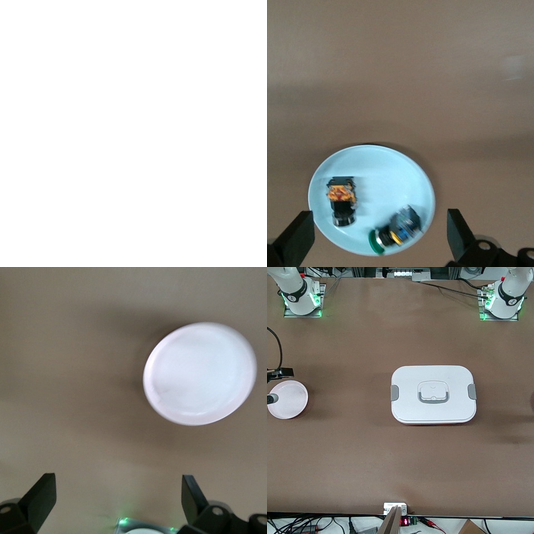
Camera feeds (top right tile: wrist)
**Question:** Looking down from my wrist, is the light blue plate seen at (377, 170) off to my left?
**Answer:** Yes.

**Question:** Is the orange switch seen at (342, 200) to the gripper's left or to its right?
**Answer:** Left.

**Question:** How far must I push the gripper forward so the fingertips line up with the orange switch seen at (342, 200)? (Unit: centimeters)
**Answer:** About 14.7 centimeters.

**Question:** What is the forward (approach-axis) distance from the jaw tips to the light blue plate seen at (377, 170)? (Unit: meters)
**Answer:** About 0.168 meters.

